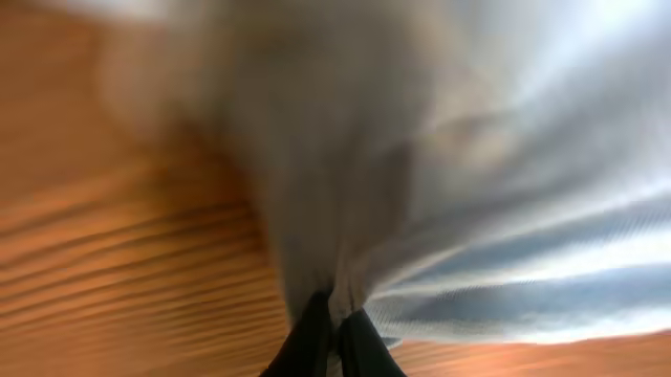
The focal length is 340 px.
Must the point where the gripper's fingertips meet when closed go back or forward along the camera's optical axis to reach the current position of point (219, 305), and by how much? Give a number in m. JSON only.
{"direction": "forward", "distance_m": 0.023}

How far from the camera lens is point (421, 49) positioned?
0.268ft

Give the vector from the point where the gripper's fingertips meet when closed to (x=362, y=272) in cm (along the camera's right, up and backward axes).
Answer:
(0.9, 0.9, -0.7)

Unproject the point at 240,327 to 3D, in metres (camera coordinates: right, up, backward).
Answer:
(-0.035, -0.050, -0.122)

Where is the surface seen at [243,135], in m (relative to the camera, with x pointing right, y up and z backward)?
(-0.025, 0.015, -0.092)

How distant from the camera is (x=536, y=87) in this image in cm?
8.5

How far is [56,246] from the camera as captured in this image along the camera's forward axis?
4.40 inches

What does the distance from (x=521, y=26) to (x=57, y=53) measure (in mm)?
115

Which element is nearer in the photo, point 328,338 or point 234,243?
point 328,338

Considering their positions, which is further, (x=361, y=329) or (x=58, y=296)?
(x=58, y=296)

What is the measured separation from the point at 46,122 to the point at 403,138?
9.8cm

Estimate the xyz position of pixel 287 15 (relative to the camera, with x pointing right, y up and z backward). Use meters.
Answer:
(-0.012, 0.041, -0.080)

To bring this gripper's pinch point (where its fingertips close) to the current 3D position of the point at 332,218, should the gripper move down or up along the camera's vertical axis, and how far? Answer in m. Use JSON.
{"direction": "up", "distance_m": 0.025}

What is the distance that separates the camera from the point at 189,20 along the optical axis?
0.266ft

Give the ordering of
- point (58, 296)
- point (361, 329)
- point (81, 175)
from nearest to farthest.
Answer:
point (361, 329) < point (81, 175) < point (58, 296)

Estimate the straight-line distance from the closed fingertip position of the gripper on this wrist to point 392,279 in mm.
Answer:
21

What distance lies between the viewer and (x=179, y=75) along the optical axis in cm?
8.7

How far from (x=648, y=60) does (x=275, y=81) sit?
9.0cm

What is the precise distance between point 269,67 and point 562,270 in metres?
0.106

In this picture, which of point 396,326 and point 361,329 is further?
point 396,326

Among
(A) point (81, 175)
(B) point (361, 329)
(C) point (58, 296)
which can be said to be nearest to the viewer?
(B) point (361, 329)

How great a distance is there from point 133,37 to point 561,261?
13.5 cm

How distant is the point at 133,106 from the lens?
0.296 feet

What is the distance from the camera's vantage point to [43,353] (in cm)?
13.5

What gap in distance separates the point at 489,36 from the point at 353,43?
0.032m

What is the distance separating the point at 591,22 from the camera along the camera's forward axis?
3.09 inches

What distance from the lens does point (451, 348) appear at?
0.120m
